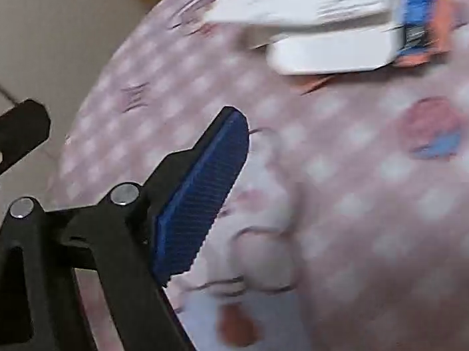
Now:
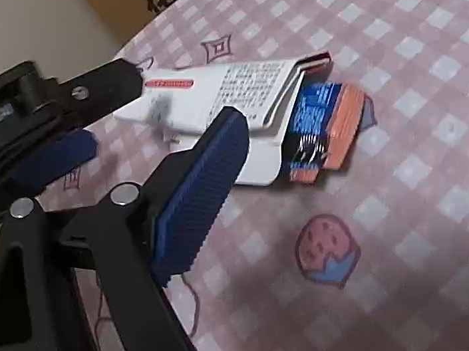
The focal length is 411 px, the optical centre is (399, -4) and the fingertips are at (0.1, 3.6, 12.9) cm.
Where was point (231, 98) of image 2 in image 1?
out of view
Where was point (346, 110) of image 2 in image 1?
[443, 9]
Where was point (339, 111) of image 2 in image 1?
[438, 9]
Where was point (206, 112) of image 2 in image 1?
[314, 8]
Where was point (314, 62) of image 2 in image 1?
out of view
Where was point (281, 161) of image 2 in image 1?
[391, 47]
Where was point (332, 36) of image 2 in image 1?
out of view
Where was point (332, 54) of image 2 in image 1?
out of view
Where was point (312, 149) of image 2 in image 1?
[421, 37]
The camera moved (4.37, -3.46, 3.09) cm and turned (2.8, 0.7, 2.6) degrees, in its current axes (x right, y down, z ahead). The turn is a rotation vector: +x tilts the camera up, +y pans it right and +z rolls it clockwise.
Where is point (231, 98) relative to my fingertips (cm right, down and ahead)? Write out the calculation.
Same point in image 1: out of view, so can't triangulate
Depth ~ 15.9 cm
Right of the camera ~ -7.1 cm
Down from the camera ~ 4.3 cm
Offset = (right, down, depth) - fingertips = (-7.1, 4.3, 15.9) - (0.1, 3.6, 12.9) = (-7.2, 0.7, 3.0) cm
Would the fingertips close on that exact spot? no
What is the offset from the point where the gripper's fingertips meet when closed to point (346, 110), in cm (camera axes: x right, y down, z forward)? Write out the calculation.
Same point in image 1: (443, 9)
Lens distortion: small
Without the rotation = (443, 9) rotated by (-2.8, -0.7, -2.6) degrees = (439, 27)
Parallax in x = 439 - 346 = 93 px
Pixels from centre = 439 - 399 = 40 px
Depth = (focal length * move right - pixels from centre * move ahead) / parallax = (411 * 4.37 - 40 * 3.09) / 93 = (1796.07 - 123.6) / 93 = 1672.47 / 93 = 18.0 cm
Right of the camera ~ -2.4 cm
Down from the camera ~ 5.2 cm
Offset = (right, down, depth) - fingertips = (-2.4, 5.2, 18.0) - (0.1, 3.6, 12.9) = (-2.5, 1.6, 5.1) cm
Would the fingertips close on that exact spot? no
